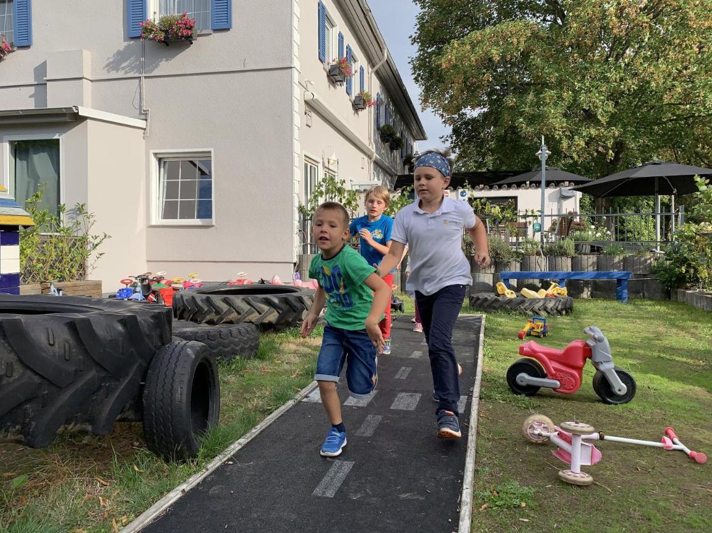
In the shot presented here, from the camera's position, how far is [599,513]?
2.37m

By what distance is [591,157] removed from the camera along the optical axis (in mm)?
20217

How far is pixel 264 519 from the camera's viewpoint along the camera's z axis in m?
2.29

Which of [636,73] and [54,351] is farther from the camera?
[636,73]

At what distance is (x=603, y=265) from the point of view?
35.5 ft

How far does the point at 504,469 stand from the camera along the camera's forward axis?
280 cm

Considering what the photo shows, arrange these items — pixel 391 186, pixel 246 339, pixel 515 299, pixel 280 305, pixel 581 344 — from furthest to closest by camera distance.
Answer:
pixel 391 186 > pixel 515 299 > pixel 280 305 > pixel 246 339 > pixel 581 344

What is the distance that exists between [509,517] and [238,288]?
4987mm

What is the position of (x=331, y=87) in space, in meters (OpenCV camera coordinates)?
(-0.57, -4.16, 12.85)

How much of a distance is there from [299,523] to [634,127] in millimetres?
20147

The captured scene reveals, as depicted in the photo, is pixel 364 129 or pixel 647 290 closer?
pixel 647 290

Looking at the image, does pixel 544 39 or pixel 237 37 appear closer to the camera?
pixel 237 37

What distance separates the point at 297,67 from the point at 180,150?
2646 mm

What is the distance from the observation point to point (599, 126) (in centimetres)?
1819

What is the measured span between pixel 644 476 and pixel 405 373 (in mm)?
2268

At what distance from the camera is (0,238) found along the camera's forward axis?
165 inches

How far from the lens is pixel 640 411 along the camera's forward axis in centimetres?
374

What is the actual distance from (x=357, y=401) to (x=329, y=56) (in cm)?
1043

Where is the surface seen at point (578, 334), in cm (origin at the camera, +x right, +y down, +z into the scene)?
(261, 80, 660)

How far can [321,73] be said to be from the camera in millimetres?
11911

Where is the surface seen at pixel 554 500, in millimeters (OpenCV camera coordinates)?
(881, 1037, 2492)

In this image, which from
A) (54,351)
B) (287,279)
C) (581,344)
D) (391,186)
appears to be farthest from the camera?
(391,186)

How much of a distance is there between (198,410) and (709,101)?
19.6m
